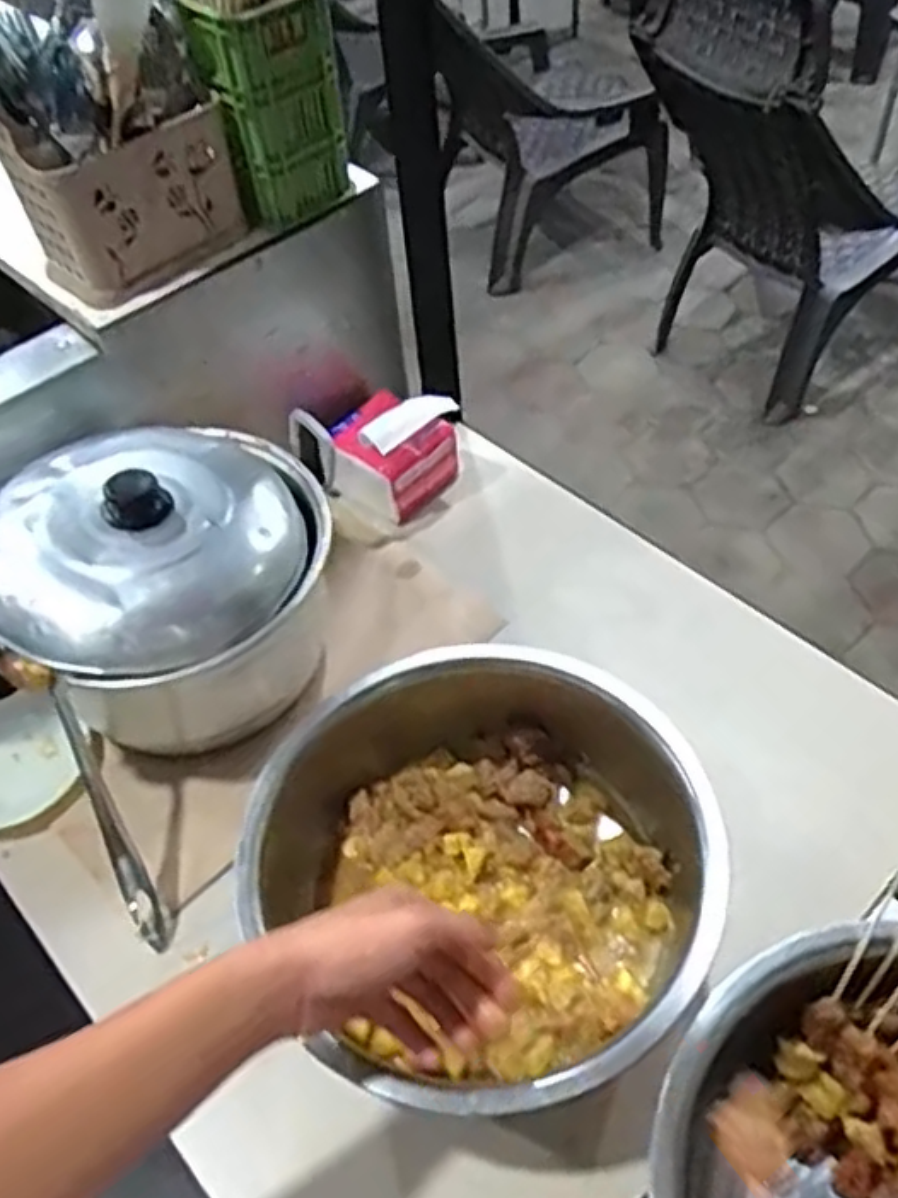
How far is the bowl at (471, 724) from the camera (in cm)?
64.5
